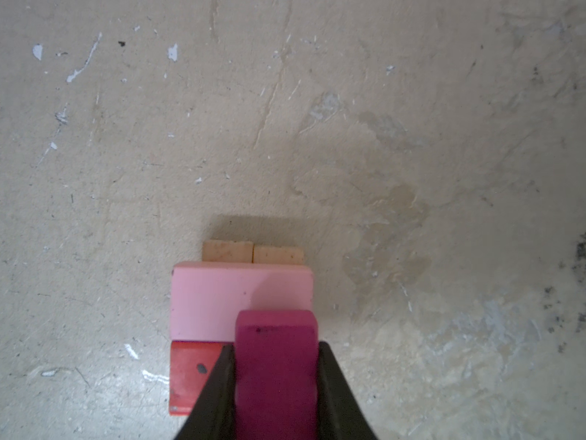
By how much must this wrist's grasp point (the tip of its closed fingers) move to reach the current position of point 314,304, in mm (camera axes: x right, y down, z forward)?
(21, -7, 43)

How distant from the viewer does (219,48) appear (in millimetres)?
132

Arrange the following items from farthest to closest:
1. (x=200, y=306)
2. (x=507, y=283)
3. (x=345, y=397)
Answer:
(x=507, y=283) > (x=200, y=306) > (x=345, y=397)

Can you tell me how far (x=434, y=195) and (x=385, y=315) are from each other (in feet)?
0.224

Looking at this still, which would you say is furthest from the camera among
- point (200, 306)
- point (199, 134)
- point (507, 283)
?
point (507, 283)

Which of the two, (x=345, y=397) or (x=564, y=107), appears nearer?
(x=345, y=397)

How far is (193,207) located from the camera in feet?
0.424

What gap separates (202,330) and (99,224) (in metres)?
0.080

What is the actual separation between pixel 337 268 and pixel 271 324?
61 millimetres

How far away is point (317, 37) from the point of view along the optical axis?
0.139 m

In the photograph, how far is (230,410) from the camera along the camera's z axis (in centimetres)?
7.6

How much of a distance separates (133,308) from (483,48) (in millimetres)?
238

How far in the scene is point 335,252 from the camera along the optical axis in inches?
5.47

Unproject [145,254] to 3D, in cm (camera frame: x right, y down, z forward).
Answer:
(-7.9, 1.7, 12.6)

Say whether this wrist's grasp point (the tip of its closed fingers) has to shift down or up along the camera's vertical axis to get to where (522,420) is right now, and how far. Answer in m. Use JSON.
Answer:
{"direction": "down", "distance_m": 0.055}

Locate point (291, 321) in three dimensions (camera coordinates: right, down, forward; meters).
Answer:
(-0.001, 0.035, 0.091)

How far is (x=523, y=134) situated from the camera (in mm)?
154

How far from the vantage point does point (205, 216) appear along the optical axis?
13.0 centimetres

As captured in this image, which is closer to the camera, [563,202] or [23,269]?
[23,269]

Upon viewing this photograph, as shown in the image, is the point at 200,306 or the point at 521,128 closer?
the point at 200,306

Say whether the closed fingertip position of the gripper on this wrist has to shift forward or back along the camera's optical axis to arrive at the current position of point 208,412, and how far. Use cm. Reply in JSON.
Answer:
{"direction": "back", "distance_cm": 3.2}

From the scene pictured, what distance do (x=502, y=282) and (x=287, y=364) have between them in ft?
0.449

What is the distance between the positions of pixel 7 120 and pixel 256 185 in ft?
0.446

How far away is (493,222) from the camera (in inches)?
5.94

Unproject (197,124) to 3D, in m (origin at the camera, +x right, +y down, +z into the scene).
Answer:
(-0.052, -0.048, 0.130)

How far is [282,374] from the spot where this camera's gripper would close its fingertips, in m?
0.011

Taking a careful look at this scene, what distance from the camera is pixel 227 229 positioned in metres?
0.132
